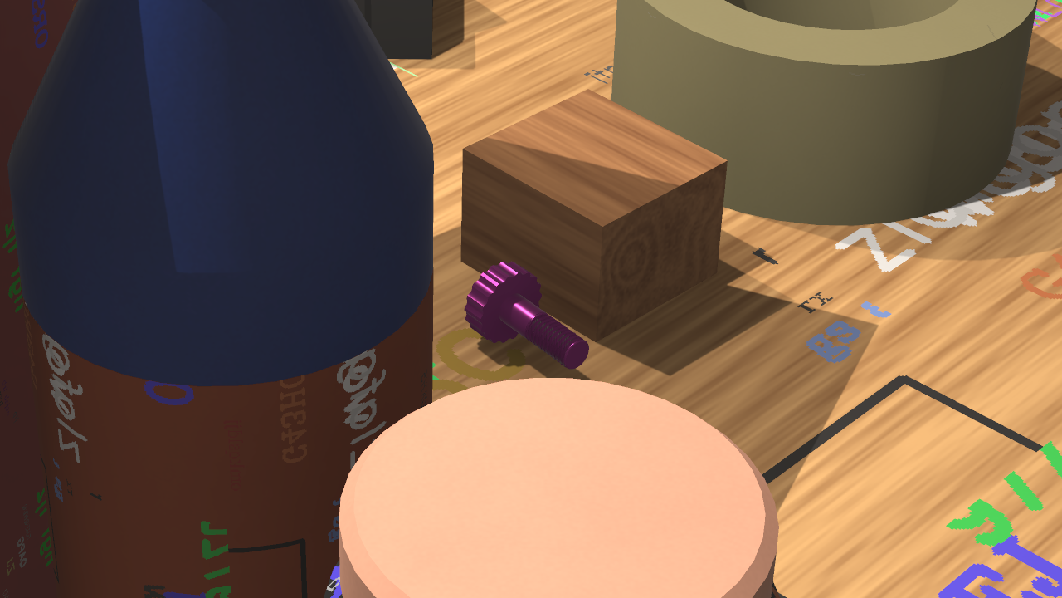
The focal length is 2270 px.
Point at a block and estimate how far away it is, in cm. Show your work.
Pixel: (594, 210)
Opposite edges: (463, 149), (710, 276)
Size in pixels = √((710 - 463)² + (276 - 149)²) = 278 px
Actual size ≈ 7.1 cm
Depth = focal length × actual size / size in pixels = 2270 × 7.1 / 278 = 58.0 cm
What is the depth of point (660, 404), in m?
0.32
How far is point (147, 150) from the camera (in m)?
0.32
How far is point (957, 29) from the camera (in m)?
0.59
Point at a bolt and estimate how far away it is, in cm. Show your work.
Pixel: (520, 312)
Opposite edges: (475, 282), (583, 360)
Size in pixels = √((583 - 475)² + (360 - 282)²) = 133 px
Actual size ≈ 3.3 cm
Depth = focal length × actual size / size in pixels = 2270 × 3.3 / 133 = 56.3 cm
